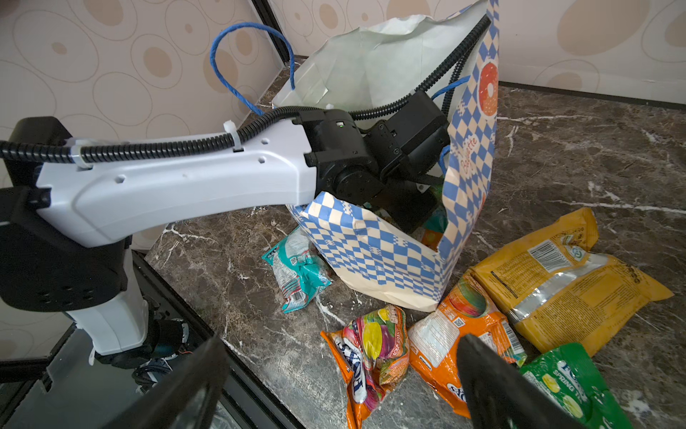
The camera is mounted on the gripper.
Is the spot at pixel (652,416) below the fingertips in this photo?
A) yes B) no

A

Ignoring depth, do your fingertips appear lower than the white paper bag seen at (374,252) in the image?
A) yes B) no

A

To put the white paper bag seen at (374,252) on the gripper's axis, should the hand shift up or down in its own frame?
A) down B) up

A

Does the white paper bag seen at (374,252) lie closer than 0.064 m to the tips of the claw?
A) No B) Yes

A

